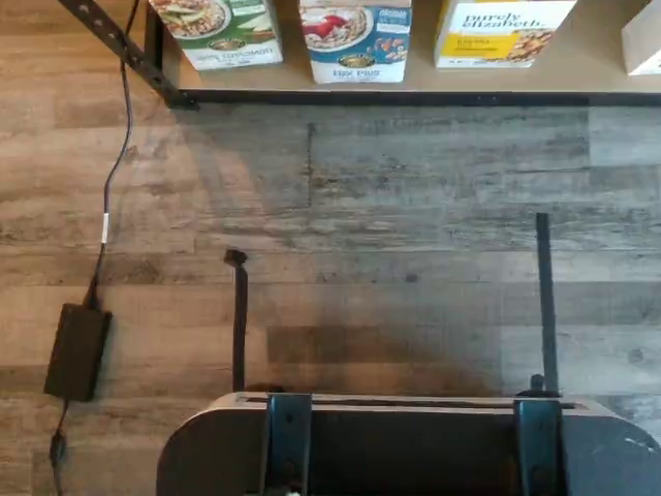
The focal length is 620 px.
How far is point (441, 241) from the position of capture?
939mm

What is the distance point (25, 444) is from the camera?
0.966 meters

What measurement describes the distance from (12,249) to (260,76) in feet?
1.567

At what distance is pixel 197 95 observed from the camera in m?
0.924

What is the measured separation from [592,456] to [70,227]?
0.799m

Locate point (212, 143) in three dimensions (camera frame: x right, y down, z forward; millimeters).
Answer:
(-198, -180, 969)

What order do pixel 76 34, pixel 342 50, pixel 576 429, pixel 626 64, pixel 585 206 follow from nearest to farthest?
1. pixel 576 429
2. pixel 342 50
3. pixel 626 64
4. pixel 585 206
5. pixel 76 34

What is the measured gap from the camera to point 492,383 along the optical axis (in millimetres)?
925

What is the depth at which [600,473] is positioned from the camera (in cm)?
58.3

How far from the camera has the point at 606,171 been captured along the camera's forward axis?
3.053 ft

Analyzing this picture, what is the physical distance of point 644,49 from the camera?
814 millimetres

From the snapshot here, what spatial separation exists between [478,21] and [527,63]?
160mm

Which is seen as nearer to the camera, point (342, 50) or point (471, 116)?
point (342, 50)

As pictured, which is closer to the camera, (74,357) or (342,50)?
(342,50)

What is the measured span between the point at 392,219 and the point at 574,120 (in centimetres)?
30.8

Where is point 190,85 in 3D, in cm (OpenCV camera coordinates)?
(-21.2, -24.8, 89.3)

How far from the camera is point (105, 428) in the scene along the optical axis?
0.959 meters

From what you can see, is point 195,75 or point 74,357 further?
point 74,357

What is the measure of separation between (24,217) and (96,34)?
39.9 centimetres

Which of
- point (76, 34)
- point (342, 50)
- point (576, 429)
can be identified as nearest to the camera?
point (576, 429)

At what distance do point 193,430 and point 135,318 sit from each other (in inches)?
15.88

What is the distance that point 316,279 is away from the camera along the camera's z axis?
948 millimetres

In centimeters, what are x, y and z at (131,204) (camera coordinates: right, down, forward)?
(-32.3, -8.6, 97.4)
